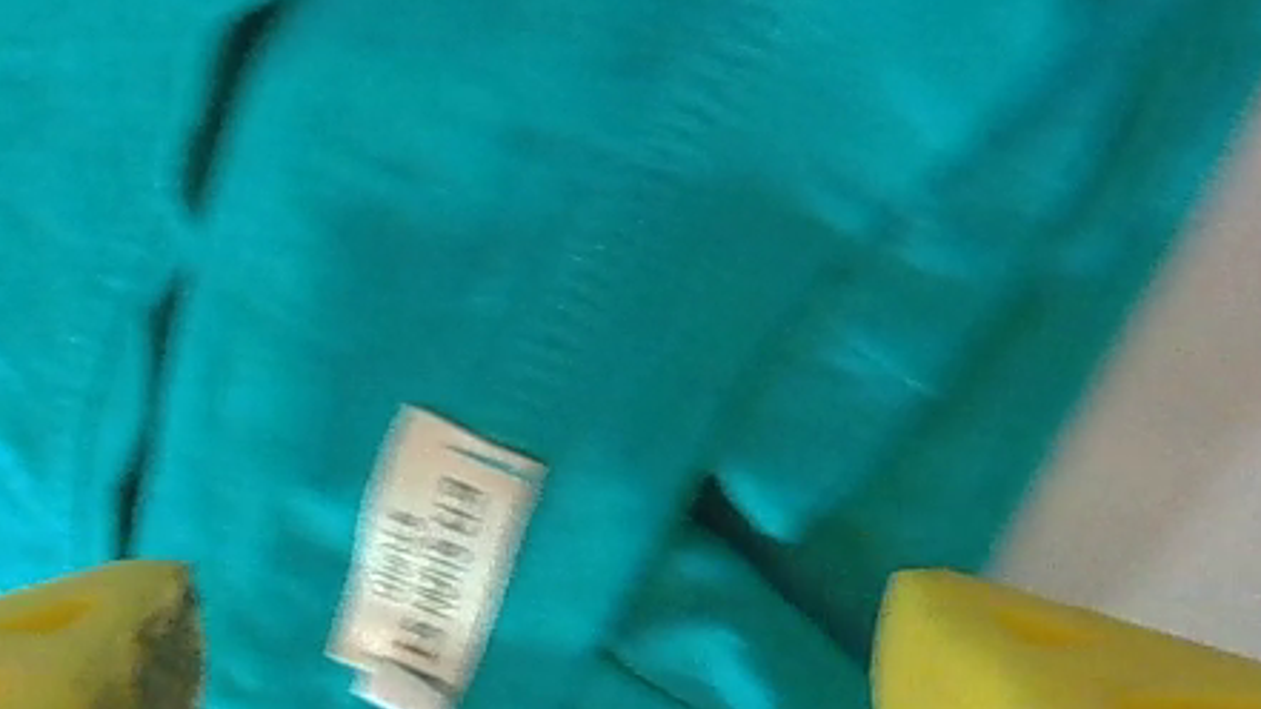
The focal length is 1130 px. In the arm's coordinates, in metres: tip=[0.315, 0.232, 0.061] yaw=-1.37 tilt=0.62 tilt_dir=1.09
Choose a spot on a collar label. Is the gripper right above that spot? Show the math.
Collar label: pixel (433, 561)
Going straight down, the gripper lands at: (688, 501)
Error right in the image ≈ -0.028 m
Error up in the image ≈ -0.010 m
Image right, in the arm's axes = (cos(yaw), sin(yaw)) = (cos(-1.37), sin(-1.37)) = (0.199, -0.980)
Image up, in the arm's axes = (-sin(yaw), cos(yaw)) = (0.980, 0.199)
Move = error right · image right + error up · image up = -0.028 · (0.199, -0.980) + (-0.010) · (0.980, 0.199) = (-0.015, 0.025) m
Goal = tip + move = (0.315, 0.232) + (-0.015, 0.025) = (0.300, 0.257) m
Distance to move = √((-0.015)² + 0.025²) = 0.029 m
Lined up (within 0.02 m)? 0.029 ≥ 0.02, so no
